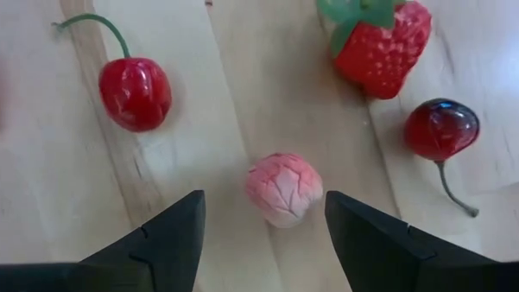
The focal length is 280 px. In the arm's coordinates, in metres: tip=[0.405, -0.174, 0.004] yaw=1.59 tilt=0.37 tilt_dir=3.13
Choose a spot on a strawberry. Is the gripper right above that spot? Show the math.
Strawberry: pixel (382, 43)
Going straight down, the gripper lands at: (273, 203)
Gap right in the picture ≈ 0.032 m
Gap up in the picture ≈ 0.054 m
Picture right, in the arm's axes = (cos(yaw), sin(yaw)) = (cos(1.59), sin(1.59)) = (-0.019, 1.000)
Picture up, in the arm's axes = (-sin(yaw), cos(yaw)) = (-1.000, -0.019)
Move = gap right · picture right + gap up · picture up = 0.032 · (-0.019, 1.000) + 0.054 · (-1.000, -0.019) = (-0.055, 0.031) m
New position = tip + move = (0.405, -0.174) + (-0.055, 0.031) = (0.350, -0.143) m
Distance to move = √((-0.055)² + 0.031²) = 0.063 m
Lined up (within 0.02 m)? 0.063 ≥ 0.02, so no
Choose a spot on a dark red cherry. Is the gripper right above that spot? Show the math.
Dark red cherry: pixel (442, 128)
Going straight down, the gripper lands at: (273, 203)
Gap right in the picture ≈ 0.061 m
Gap up in the picture ≈ 0.029 m
Picture right, in the arm's axes = (cos(yaw), sin(yaw)) = (cos(1.59), sin(1.59)) = (-0.019, 1.000)
Picture up, in the arm's axes = (-sin(yaw), cos(yaw)) = (-1.000, -0.019)
Move = gap right · picture right + gap up · picture up = 0.061 · (-0.019, 1.000) + 0.029 · (-1.000, -0.019) = (-0.030, 0.060) m
New position = tip + move = (0.405, -0.174) + (-0.030, 0.060) = (0.375, -0.114) m
Distance to move = √((-0.030)² + 0.060²) = 0.067 m
Lined up (within 0.02 m)? 0.067 ≥ 0.02, so no
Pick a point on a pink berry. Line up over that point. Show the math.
Pink berry: pixel (284, 187)
Going straight down, the gripper lands at: (273, 203)
Gap right in the picture ≈ 0.002 m
Gap up in the picture ≈ 0.008 m
Picture right, in the arm's axes = (cos(yaw), sin(yaw)) = (cos(1.59), sin(1.59)) = (-0.019, 1.000)
Picture up, in the arm's axes = (-sin(yaw), cos(yaw)) = (-1.000, -0.019)
Move = gap right · picture right + gap up · picture up = 0.002 · (-0.019, 1.000) + 0.008 · (-1.000, -0.019) = (-0.008, 0.002) m
New position = tip + move = (0.405, -0.174) + (-0.008, 0.002) = (0.397, -0.172) m
Distance to move = √((-0.008)² + 0.002²) = 0.008 m
Lined up before moving (within 0.02 m)? 0.008 < 0.02, so yes
